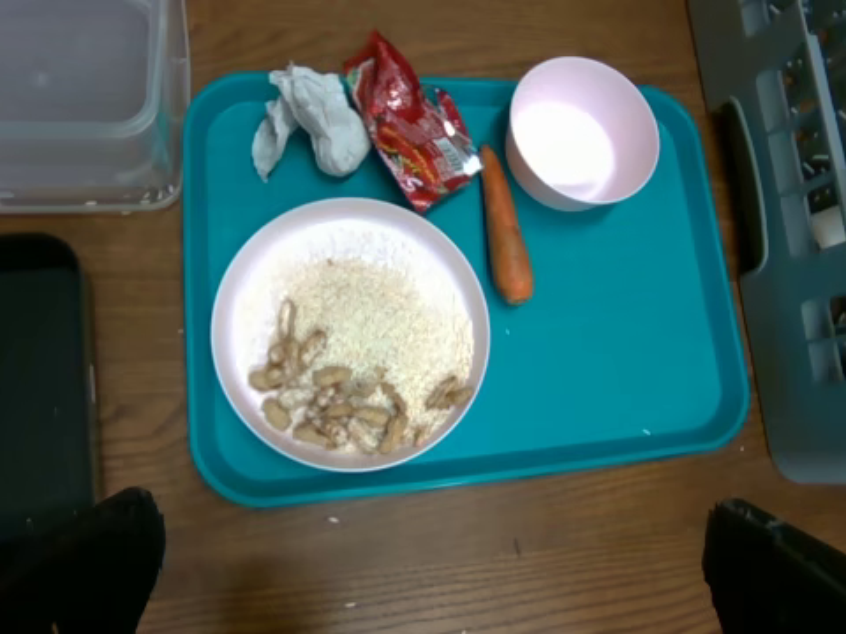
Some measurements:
How long is the red wrapper, measured along its longest visible side (m)? Format: JSON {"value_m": 0.120}
